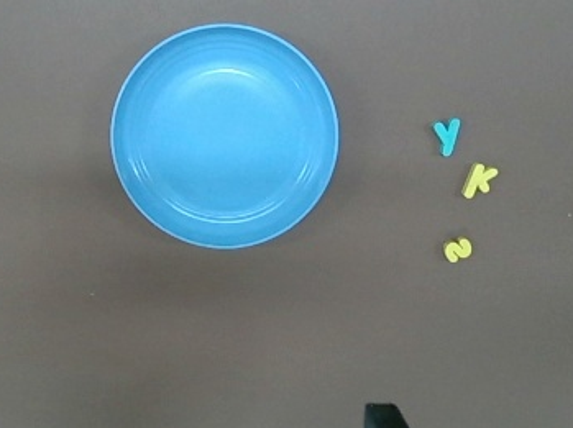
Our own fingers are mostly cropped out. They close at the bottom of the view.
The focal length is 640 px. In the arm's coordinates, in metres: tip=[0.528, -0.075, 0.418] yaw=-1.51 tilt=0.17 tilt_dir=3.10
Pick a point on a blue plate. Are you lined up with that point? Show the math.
Blue plate: at (225, 117)
Where the gripper would land: (214, 128)
Offset right in the picture: about 0.011 m
Offset up in the picture: about 0.010 m
Picture right, in the arm's axes = (cos(yaw), sin(yaw)) = (cos(-1.51), sin(-1.51)) = (0.061, -0.998)
Picture up, in the arm's axes = (-sin(yaw), cos(yaw)) = (0.998, 0.061)
Move = offset right * picture right + offset up * picture up = 0.011 * (0.061, -0.998) + 0.010 * (0.998, 0.061) = (0.011, -0.010) m
Goal = tip + move = (0.528, -0.075) + (0.011, -0.010) = (0.539, -0.085) m
Length of the move = sqrt(0.011^2 + (-0.010)^2) = 0.015 m
Lined up (within 0.02 m)? 0.015 < 0.02, so yes
